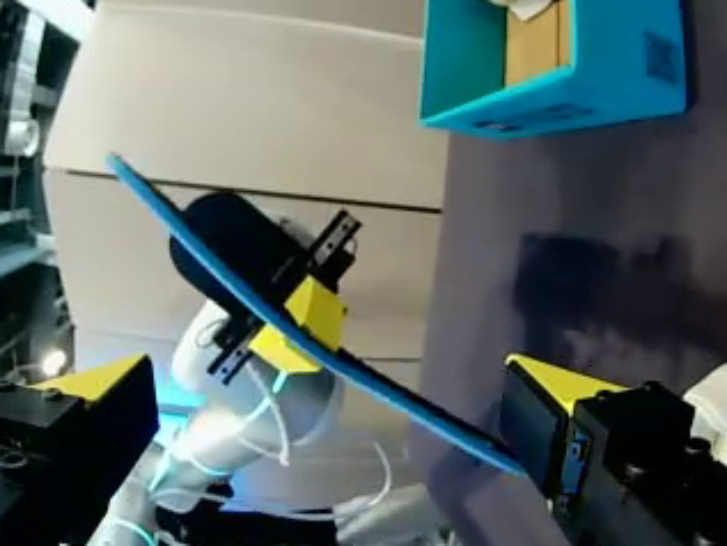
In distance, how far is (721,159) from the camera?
1.030 feet

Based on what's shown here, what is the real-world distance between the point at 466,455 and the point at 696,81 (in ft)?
2.064

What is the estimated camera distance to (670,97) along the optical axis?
340mm

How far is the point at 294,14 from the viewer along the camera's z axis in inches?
66.81

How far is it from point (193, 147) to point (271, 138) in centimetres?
27.3

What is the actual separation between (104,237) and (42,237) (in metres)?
5.280

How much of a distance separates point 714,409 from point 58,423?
0.288m

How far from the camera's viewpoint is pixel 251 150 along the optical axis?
156.8cm

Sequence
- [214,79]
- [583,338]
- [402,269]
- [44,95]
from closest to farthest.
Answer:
[583,338] → [214,79] → [402,269] → [44,95]

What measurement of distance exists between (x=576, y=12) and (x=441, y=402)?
71.3 centimetres

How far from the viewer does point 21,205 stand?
541.2 cm

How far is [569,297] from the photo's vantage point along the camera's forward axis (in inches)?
20.92

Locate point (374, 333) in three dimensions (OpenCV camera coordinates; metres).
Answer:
(0.049, 0.256, 2.020)

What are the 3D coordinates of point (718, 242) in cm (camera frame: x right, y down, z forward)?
(29.4, -1.1, 32.0)

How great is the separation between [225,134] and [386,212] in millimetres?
619

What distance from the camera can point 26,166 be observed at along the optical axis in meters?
5.258

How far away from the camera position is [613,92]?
344 mm

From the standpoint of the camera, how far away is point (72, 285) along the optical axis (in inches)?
67.05

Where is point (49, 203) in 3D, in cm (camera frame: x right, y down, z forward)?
(-112.7, -21.1, 146.1)

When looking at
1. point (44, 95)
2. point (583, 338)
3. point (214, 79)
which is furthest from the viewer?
point (44, 95)

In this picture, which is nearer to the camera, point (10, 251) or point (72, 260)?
point (72, 260)

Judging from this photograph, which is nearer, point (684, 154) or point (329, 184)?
point (684, 154)

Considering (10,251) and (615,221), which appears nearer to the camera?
(615,221)
